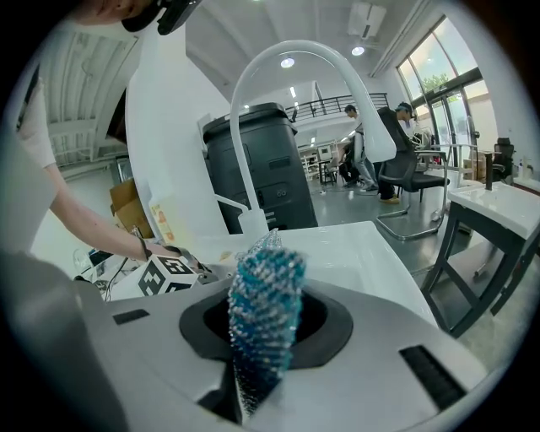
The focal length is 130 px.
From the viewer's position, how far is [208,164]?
0.703 meters

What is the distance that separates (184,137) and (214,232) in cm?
50.9

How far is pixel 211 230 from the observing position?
626mm

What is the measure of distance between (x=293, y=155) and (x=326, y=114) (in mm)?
5353

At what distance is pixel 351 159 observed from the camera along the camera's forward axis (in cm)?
231.9

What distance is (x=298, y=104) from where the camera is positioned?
425.7 cm

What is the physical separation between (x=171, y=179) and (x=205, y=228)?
27.6 cm

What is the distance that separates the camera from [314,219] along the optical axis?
774 mm

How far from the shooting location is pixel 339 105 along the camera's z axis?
365.9 centimetres

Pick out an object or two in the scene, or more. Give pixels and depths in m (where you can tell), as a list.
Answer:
- blue mesh scrubber (262, 304)
- faucet (379, 137): 0.085 m

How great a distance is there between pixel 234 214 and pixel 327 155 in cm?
346.2

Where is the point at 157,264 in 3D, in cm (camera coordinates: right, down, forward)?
(-17.1, 7.6, 14.9)

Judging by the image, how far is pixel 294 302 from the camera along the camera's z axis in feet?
0.200

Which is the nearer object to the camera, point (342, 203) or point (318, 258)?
point (318, 258)

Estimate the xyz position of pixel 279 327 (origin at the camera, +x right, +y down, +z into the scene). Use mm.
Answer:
(5, 61, 55)

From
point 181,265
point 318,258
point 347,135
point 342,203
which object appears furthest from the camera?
point 347,135

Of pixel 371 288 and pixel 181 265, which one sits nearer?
pixel 371 288

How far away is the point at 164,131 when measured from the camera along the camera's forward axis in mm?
396
